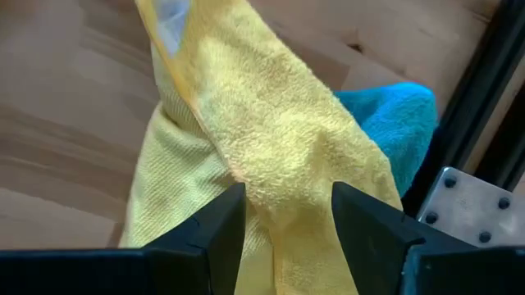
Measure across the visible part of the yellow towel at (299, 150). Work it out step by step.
True size ≈ 15.0 cm
Edge pixels: (144, 141), (385, 156)
Size in the image = √((385 - 144)² + (156 - 141)²) = 241 px
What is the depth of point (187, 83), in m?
0.15
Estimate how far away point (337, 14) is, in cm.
18.3
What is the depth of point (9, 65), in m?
0.16
